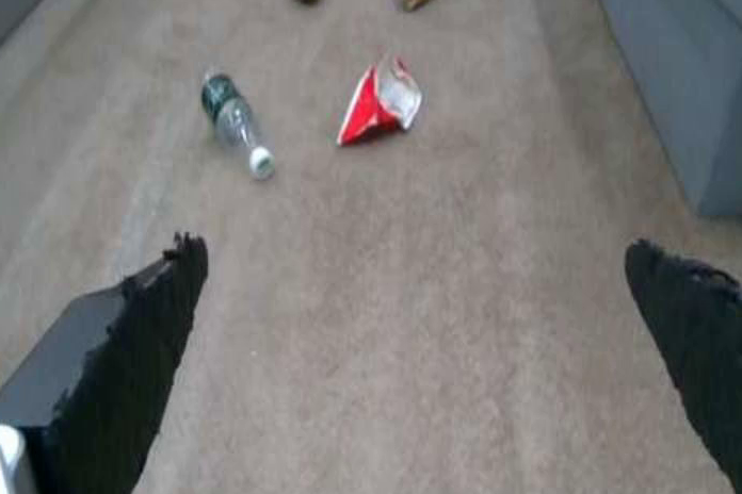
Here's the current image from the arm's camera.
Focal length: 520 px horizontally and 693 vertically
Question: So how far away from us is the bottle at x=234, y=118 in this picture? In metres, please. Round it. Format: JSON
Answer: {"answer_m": 0.75}

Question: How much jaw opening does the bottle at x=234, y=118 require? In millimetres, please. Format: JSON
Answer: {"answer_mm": 59}

